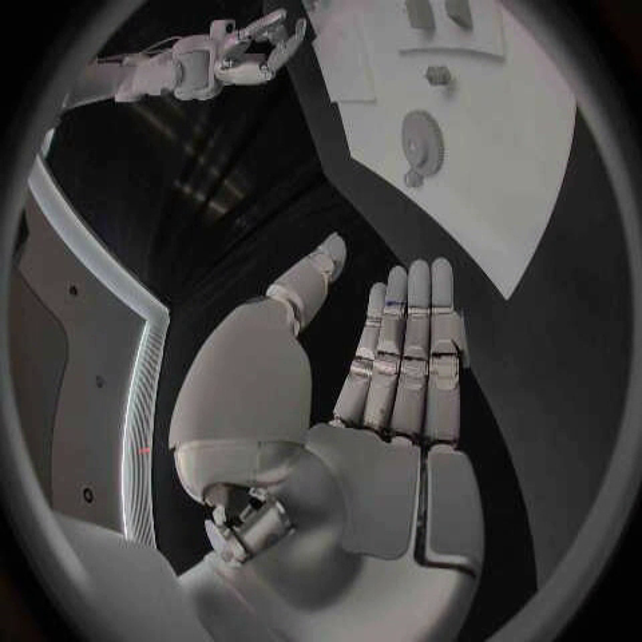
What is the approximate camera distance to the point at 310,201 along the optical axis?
1.498 metres

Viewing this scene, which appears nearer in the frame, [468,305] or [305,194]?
[468,305]

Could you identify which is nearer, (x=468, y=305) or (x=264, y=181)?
(x=468, y=305)

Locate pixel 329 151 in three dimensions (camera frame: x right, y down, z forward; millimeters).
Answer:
(20, -478, 549)

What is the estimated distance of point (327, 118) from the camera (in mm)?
394

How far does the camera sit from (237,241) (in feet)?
5.317

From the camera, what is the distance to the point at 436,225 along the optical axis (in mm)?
222

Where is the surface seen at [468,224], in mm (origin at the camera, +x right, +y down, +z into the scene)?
(159, -84, 153)

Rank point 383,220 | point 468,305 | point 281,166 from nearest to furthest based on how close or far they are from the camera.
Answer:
point 468,305 → point 383,220 → point 281,166

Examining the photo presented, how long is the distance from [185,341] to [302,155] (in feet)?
5.169

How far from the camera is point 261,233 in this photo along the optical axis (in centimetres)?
152.0

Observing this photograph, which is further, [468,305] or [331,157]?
[331,157]

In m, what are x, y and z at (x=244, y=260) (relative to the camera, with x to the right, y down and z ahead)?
(-0.674, -0.402, 1.431)

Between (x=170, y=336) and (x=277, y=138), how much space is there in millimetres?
1680

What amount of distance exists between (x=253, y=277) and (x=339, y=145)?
3.409ft

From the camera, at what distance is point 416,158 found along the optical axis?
0.158 meters

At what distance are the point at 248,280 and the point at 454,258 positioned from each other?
133.4 centimetres

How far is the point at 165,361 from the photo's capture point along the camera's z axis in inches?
49.96

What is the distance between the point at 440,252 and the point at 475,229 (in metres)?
0.097

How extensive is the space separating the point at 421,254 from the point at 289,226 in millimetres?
1312

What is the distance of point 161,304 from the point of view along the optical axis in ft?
4.803

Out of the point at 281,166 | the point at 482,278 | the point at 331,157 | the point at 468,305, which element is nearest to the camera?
the point at 482,278

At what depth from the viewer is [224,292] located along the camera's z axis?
134.2 cm
